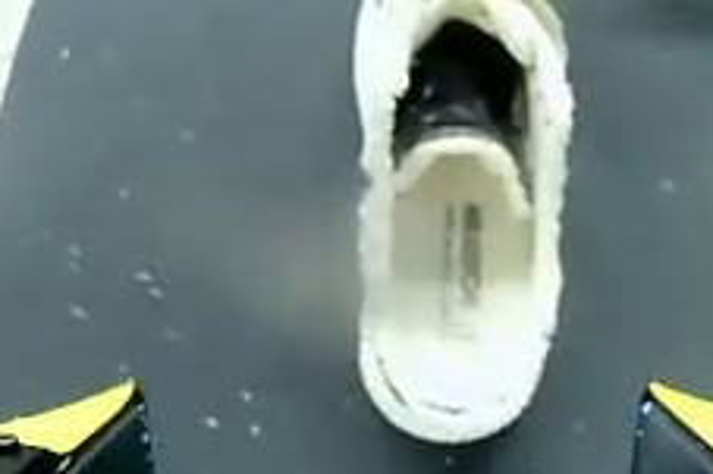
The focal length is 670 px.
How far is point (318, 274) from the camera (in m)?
0.300
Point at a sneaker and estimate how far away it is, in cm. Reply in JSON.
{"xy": [460, 196], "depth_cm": 29.5}
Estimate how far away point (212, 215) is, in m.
0.309
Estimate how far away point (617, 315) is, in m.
0.305
